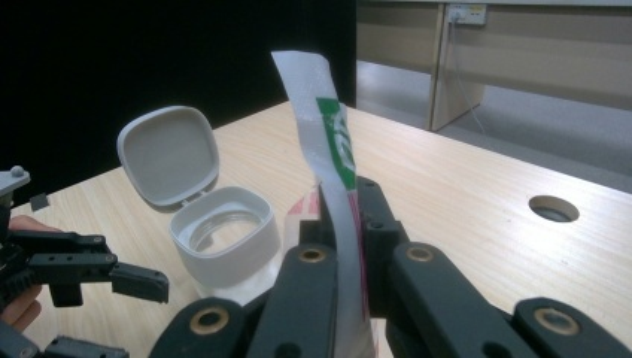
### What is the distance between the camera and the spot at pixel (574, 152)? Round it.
155 centimeters from the camera.

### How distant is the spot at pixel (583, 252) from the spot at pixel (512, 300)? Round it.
My estimate is 11 centimeters.

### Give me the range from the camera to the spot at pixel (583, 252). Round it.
About 32 centimeters from the camera.

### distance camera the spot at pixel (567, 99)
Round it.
Maybe 131 centimeters.

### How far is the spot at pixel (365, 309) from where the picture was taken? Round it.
It's roughly 8 centimeters from the lens.

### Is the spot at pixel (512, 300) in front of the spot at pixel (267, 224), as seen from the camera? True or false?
False.

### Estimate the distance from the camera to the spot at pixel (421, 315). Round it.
The camera is 6 centimeters from the spot at pixel (421, 315).

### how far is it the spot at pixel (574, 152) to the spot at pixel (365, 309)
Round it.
roughly 193 centimeters

